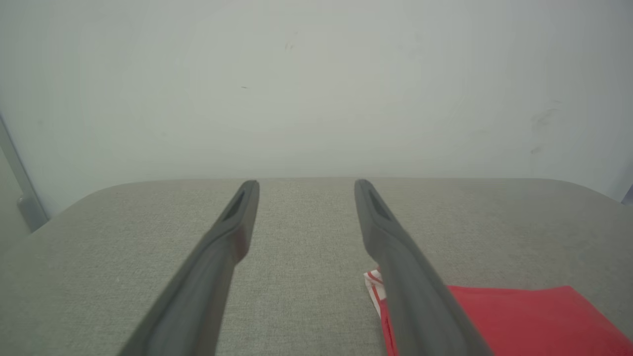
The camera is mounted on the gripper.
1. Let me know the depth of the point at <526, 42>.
57.8 cm
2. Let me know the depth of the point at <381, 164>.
68.3 cm
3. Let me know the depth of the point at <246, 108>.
58.9 cm
